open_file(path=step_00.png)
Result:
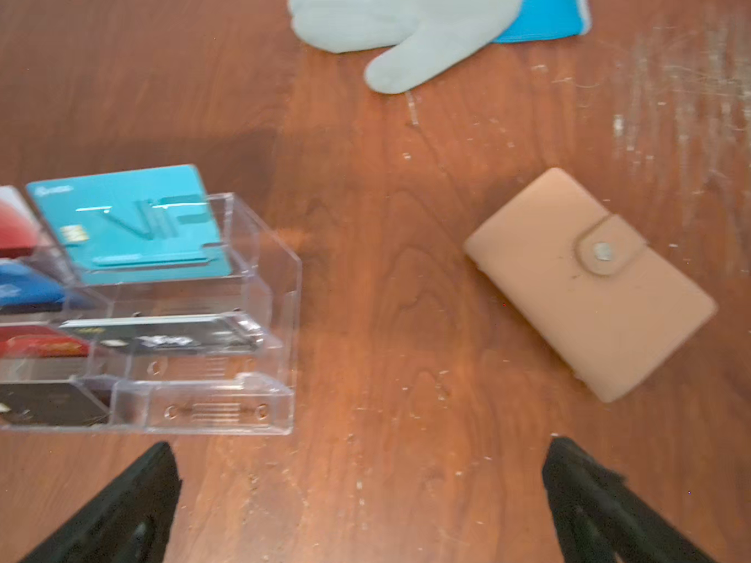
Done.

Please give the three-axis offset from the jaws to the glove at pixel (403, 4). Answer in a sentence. The arm brings its fingertips to the glove at pixel (403, 4) by translating the gripper 3.8cm to the right, 11.5cm up and 27.9cm forward.
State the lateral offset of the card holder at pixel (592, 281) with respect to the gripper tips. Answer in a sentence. Centering the tool tip on the card holder at pixel (592, 281) calls for a sideways translation of 12.7cm to the right.
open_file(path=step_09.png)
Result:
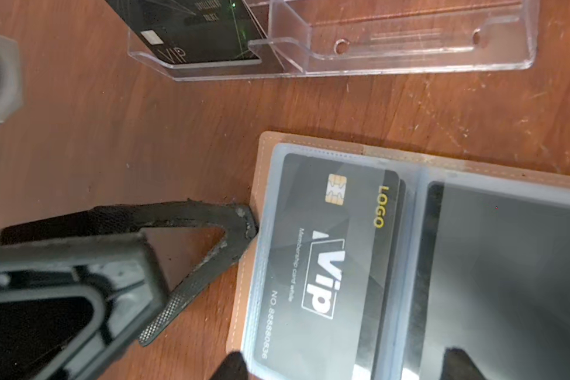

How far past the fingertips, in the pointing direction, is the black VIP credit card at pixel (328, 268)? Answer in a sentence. Looking down the gripper's axis, the fingertips are behind the black VIP credit card at pixel (328, 268) by 6.3cm.
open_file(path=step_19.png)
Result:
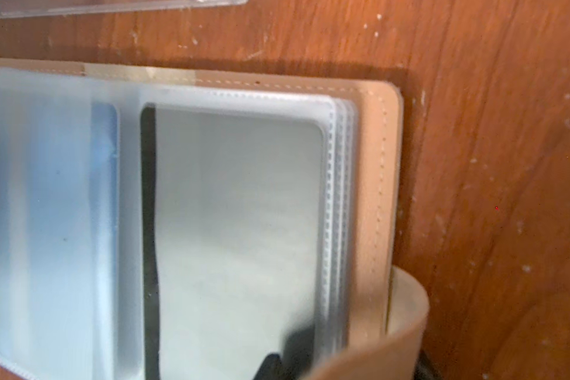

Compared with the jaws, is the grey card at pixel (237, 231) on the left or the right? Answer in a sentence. From the hand's current position, the grey card at pixel (237, 231) is to the left.
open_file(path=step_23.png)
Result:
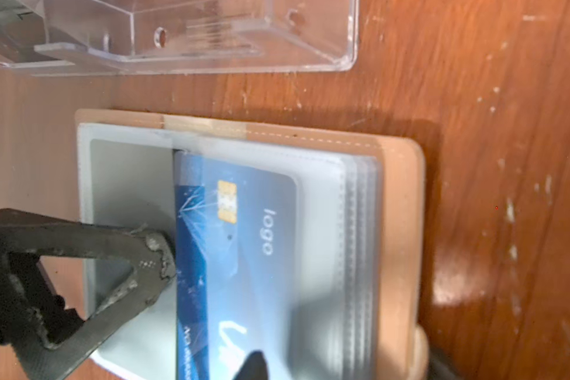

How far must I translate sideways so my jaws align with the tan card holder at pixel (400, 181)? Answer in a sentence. The left-right offset of the tan card holder at pixel (400, 181) with respect to the end effector is 1.5cm to the right.
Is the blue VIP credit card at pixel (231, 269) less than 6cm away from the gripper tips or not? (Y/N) Y
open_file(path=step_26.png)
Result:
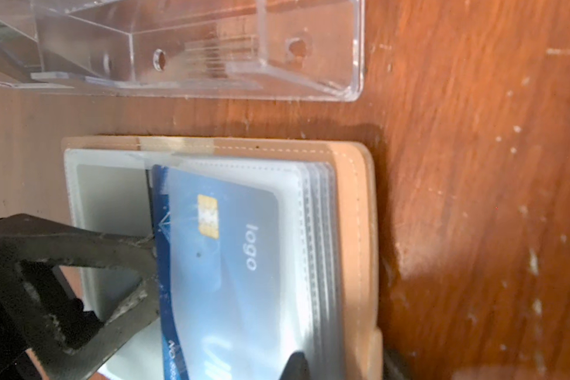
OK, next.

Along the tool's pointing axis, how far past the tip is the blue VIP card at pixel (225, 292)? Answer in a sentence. The blue VIP card at pixel (225, 292) lies ahead of the gripper tips, along the gripper axis, by 2.0cm.
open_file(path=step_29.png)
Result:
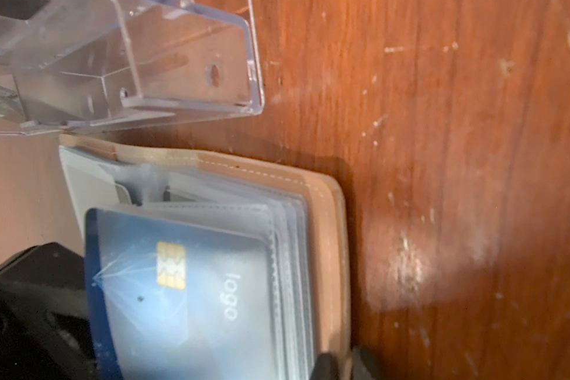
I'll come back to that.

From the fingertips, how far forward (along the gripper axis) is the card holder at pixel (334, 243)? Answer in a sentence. In the gripper's forward direction, the gap from the tips to the card holder at pixel (334, 243) measures 0.9cm.
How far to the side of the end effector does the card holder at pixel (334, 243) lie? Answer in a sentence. With respect to the gripper tips, the lateral displacement of the card holder at pixel (334, 243) is 0.1cm to the left.
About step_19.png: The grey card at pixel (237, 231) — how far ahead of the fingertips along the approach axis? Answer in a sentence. For the fingertips to be even with the grey card at pixel (237, 231), the arm must advance 1.7cm.
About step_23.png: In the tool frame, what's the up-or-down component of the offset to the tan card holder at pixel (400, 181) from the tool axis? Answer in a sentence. The TCP, moving up or down in the tool frame to center on the tan card holder at pixel (400, 181), needs to go 3.9cm up.
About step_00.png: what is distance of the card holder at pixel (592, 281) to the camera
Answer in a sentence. The z-distance from the camera to the card holder at pixel (592, 281) is 20.0cm.
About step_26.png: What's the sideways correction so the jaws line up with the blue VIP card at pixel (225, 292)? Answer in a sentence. The horizontal offset in the image from the tool tip to the blue VIP card at pixel (225, 292) is 3.2cm to the left.
